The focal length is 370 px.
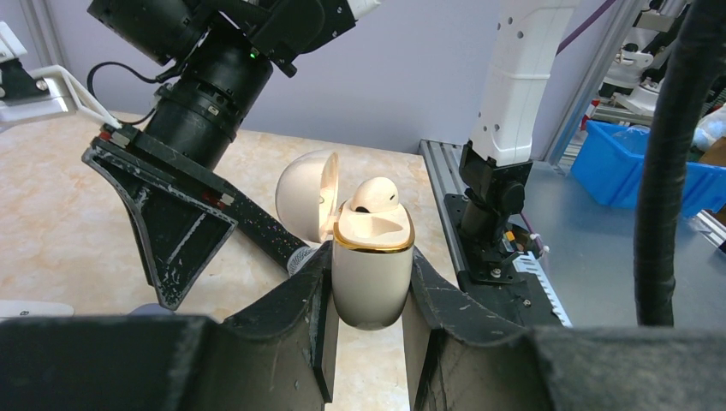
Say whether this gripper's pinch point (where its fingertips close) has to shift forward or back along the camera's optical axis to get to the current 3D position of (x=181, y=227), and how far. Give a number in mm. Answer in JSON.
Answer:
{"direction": "forward", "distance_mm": 109}

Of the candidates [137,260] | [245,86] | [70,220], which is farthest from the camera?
[70,220]

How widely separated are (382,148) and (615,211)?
47.9 cm

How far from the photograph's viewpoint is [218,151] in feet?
0.921

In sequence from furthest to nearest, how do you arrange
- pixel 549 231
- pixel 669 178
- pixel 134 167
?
pixel 549 231, pixel 134 167, pixel 669 178

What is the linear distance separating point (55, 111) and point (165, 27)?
0.086 m

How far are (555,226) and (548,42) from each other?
0.355 metres

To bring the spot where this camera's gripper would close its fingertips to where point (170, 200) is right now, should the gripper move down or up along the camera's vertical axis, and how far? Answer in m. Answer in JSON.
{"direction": "up", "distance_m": 0.023}

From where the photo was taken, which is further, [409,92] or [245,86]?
[409,92]

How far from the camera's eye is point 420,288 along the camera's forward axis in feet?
0.315

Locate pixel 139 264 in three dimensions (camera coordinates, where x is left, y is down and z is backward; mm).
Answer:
(263, 67, -419)

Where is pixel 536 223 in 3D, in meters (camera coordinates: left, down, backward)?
(-0.283, 0.030, -0.624)

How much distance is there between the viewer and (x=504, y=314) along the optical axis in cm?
44.8

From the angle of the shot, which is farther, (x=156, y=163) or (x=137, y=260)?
(x=137, y=260)

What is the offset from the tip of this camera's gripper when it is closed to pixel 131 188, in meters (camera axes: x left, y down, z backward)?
(0.150, -0.030, -0.083)

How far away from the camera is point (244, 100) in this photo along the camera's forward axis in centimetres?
28.4

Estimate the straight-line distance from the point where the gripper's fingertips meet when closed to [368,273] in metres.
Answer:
0.055

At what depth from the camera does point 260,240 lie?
0.451m

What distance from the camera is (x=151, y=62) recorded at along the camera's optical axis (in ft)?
2.326

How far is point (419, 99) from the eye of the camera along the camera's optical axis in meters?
0.766

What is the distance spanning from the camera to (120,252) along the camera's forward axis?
1.407 feet

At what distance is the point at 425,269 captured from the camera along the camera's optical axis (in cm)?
11.2

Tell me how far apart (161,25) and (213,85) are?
4.7 cm

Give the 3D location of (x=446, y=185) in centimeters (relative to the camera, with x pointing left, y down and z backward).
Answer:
(-14.2, -3.7, -68.1)

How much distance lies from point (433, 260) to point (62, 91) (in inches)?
16.74

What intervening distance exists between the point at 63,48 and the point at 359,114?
573 millimetres

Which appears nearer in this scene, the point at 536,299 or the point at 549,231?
the point at 536,299
